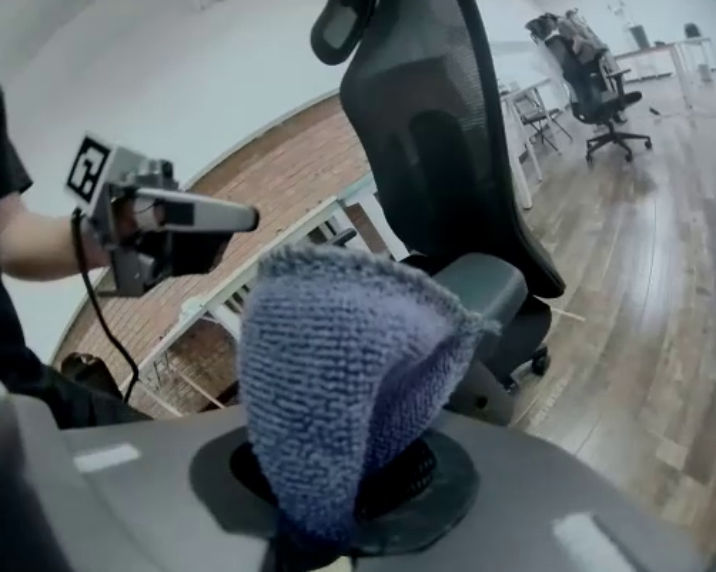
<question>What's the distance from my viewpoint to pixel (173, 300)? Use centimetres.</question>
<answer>130.8 centimetres or so.</answer>
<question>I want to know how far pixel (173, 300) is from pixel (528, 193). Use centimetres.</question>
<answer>275.1 centimetres or so.</answer>
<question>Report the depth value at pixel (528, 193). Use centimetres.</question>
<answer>About 129.3 centimetres.</answer>
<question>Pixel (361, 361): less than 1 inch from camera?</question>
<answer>Nope.</answer>
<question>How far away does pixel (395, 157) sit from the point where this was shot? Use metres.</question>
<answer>Roughly 0.460 metres.</answer>
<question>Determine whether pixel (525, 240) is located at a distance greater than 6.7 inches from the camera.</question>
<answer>Yep.</answer>
